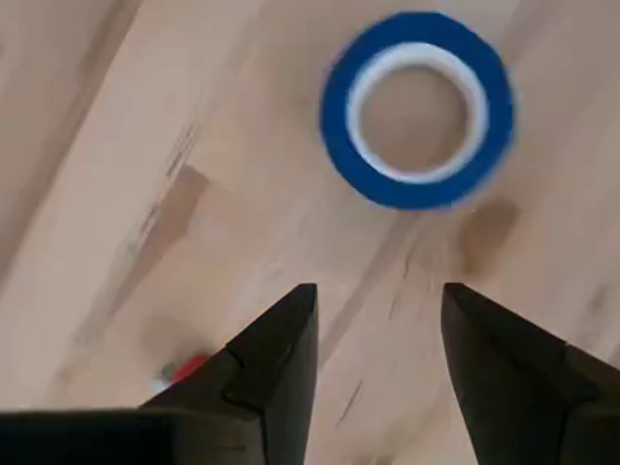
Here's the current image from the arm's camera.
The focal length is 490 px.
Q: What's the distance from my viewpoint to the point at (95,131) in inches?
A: approx. 7.6 inches
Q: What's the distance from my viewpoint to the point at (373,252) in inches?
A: approx. 7.2 inches
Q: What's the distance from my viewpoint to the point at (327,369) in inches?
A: approx. 7.6 inches
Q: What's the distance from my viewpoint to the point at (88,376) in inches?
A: approx. 8.4 inches
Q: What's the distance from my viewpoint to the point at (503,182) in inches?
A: approx. 6.8 inches
